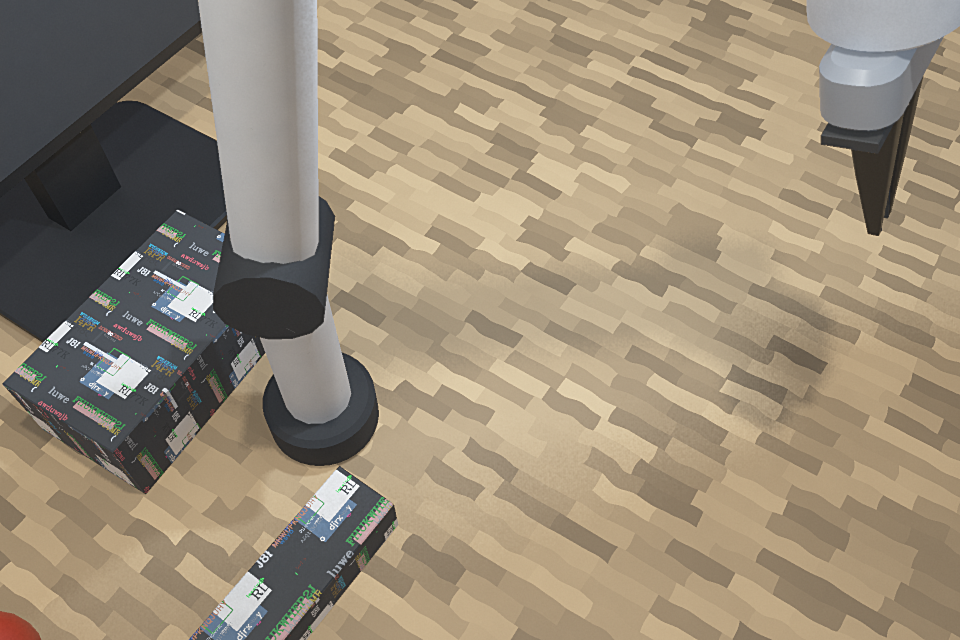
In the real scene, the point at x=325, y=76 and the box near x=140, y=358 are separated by 13.9 in, point to point.
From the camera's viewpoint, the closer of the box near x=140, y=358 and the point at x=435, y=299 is the box near x=140, y=358.
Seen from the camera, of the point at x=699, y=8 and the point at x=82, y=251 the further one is the point at x=699, y=8.
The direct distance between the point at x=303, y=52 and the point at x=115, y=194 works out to 17.5 in.
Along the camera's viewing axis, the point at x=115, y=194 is 28.9 in out.
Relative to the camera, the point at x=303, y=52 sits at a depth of 13.8 in.
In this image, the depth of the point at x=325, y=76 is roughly 32.4 in.
